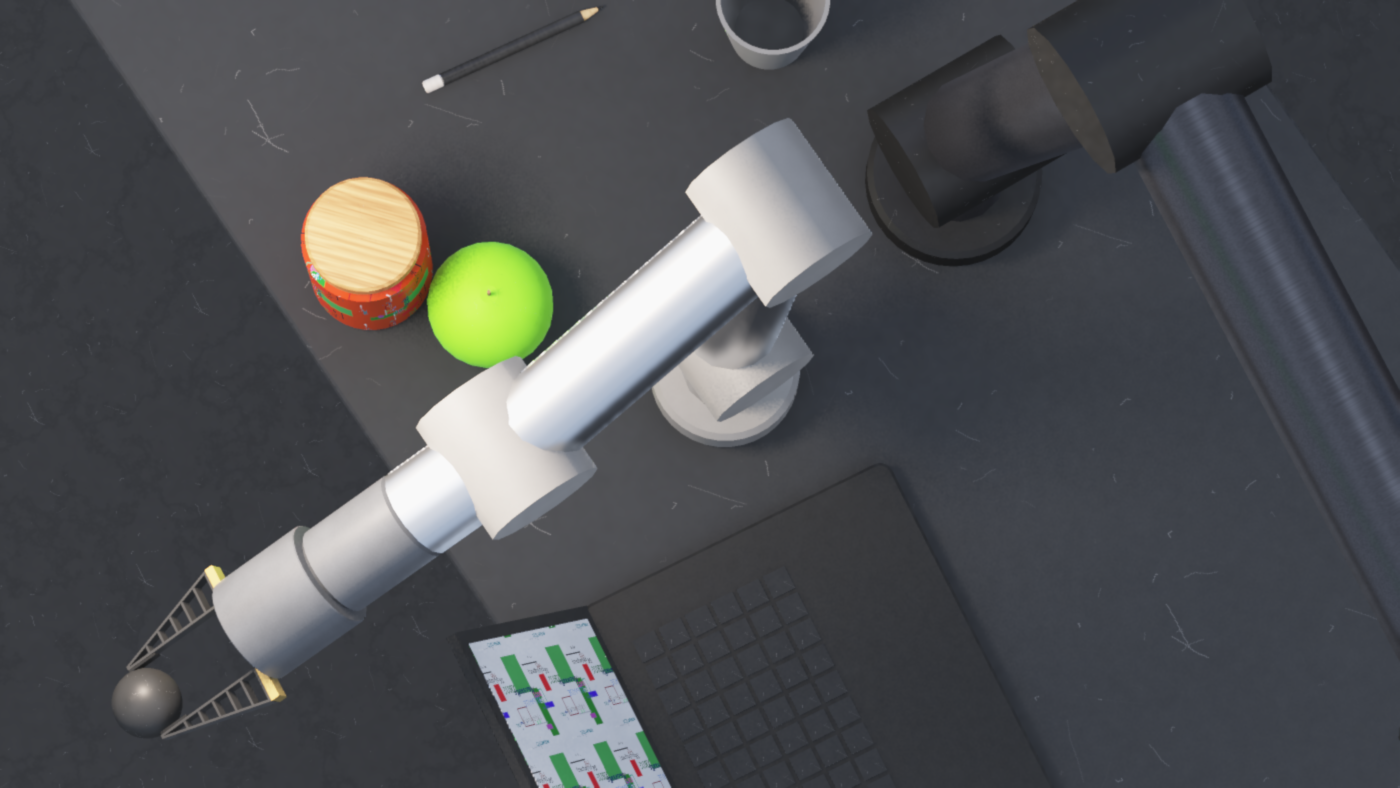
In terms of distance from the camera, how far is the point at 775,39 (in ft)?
11.76

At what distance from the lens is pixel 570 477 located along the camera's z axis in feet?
10.33

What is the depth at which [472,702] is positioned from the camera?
4.42 metres

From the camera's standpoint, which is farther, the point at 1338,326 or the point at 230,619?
the point at 230,619

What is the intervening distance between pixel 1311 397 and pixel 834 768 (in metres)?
0.79

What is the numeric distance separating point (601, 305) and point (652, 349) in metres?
0.04

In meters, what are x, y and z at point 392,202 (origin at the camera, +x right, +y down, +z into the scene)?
(-0.196, -0.122, 3.434)

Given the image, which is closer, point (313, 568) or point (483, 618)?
point (313, 568)

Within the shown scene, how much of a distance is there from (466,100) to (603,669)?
39.6 cm

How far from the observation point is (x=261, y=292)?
4.47m

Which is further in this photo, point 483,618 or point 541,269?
point 483,618

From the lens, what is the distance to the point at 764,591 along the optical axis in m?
3.52

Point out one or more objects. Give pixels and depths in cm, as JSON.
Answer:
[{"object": "jar", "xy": [367, 253], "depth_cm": 342.8}]

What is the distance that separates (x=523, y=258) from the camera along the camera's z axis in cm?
350.1

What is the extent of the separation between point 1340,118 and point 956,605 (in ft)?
3.67

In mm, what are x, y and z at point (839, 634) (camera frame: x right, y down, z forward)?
(91, 157, 3512)

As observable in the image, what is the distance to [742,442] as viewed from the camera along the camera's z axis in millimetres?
3529

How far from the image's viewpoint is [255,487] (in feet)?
14.57
